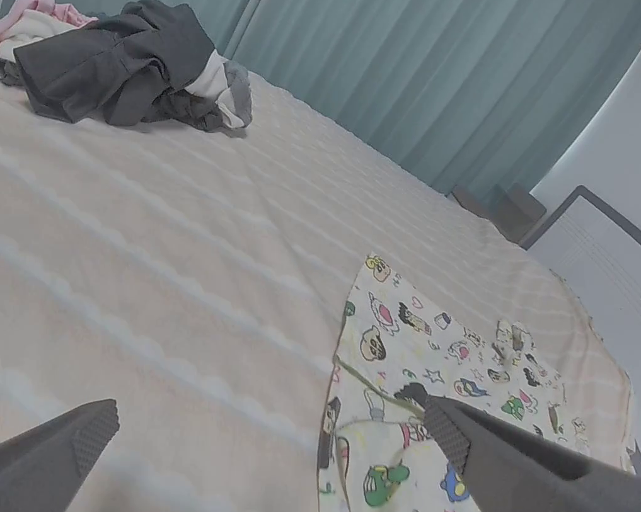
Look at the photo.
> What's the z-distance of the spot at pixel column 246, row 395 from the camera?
Approx. 9.3 in.
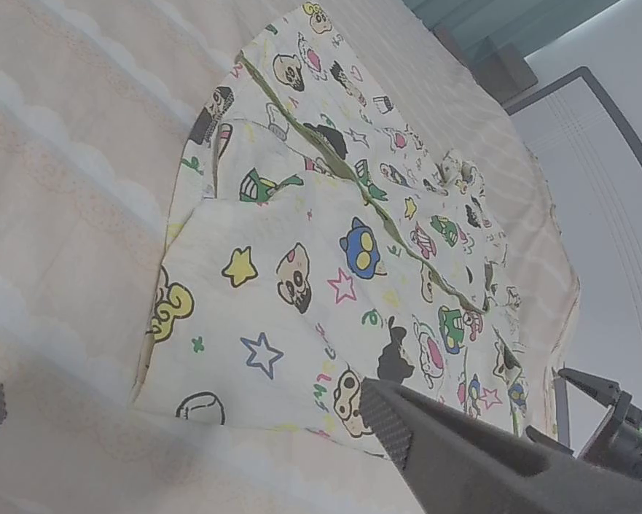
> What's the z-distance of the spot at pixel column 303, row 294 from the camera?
Approx. 9.4 in.
